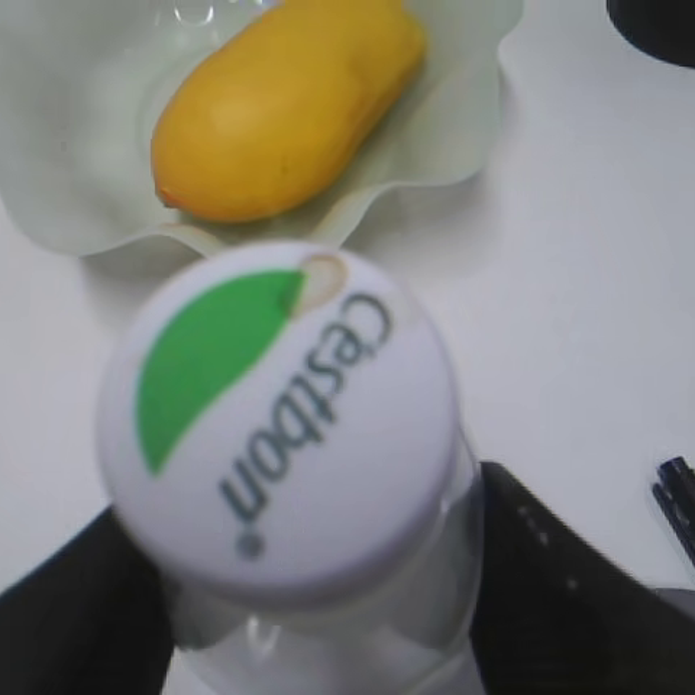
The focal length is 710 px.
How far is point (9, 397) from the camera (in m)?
0.254
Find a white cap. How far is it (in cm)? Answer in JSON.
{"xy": [280, 419], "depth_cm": 6.4}
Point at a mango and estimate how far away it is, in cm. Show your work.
Position in the image: (288, 100)
Endpoints: (233, 39), (340, 174)
Apparent size = sqrt((340 - 233)^2 + (174 - 39)^2) = 172 px
Actual size: about 6.1 cm
Depth = focal length * actual size / apparent size = 710 * 6.1 / 172 = 25.2 cm
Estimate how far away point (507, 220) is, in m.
0.275
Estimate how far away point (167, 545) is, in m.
0.062
